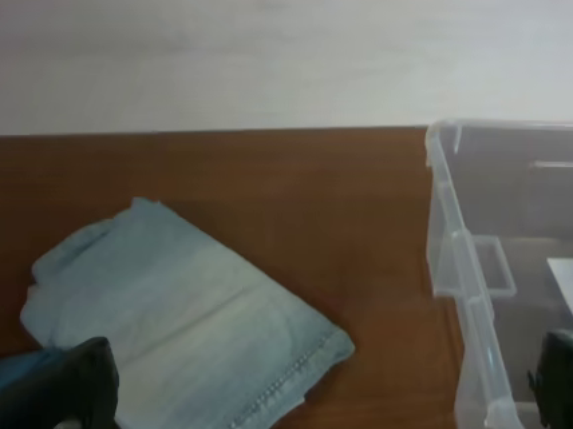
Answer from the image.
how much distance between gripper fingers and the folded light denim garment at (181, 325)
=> 27.5 cm
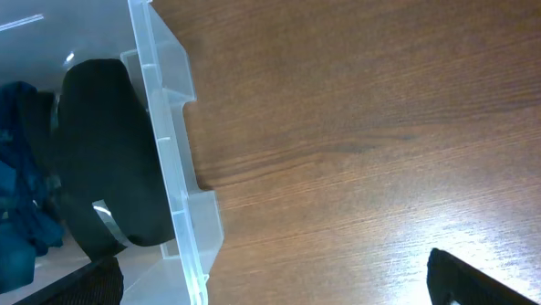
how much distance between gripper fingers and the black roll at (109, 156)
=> 22.5 cm
